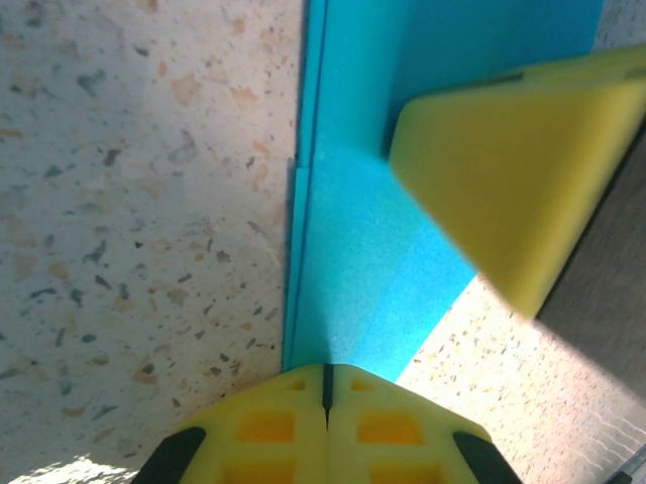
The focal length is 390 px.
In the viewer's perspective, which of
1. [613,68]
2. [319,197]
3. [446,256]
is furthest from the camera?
[446,256]

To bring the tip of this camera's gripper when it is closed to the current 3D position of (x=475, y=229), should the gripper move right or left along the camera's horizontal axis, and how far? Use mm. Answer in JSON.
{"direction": "right", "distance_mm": 24}

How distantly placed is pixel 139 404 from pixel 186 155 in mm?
45

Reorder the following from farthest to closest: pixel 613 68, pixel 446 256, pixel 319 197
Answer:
pixel 446 256 > pixel 319 197 > pixel 613 68

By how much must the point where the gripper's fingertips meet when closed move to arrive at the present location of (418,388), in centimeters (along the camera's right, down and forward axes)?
(2.8, 1.2, 2.9)

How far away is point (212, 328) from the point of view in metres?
0.073

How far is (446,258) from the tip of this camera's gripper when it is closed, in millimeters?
45

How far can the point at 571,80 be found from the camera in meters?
0.052

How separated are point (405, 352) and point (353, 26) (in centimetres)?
8.2

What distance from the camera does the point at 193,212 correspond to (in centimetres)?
6.4

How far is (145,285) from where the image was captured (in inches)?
2.50

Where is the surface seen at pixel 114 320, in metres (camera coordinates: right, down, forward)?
(-0.033, 0.013, 0.062)

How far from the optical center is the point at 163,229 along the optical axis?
62 millimetres

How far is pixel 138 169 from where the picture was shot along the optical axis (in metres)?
0.057

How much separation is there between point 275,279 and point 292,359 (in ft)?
0.067

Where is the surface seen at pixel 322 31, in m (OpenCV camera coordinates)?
(0.000, -0.035, 0.065)

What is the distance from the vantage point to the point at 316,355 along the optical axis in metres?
0.090

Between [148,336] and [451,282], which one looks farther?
[451,282]

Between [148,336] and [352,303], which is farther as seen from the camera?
[352,303]

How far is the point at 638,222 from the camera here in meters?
0.050

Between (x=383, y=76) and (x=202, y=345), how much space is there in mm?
61

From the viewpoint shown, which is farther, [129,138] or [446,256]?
[446,256]

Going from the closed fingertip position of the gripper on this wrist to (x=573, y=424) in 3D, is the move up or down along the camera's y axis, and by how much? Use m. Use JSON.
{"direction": "down", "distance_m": 0.079}

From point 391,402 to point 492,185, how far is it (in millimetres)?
42

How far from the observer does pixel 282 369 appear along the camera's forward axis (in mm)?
87

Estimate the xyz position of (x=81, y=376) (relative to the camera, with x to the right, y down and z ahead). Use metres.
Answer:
(-0.039, 0.022, 0.062)

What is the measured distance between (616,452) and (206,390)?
42.9 cm
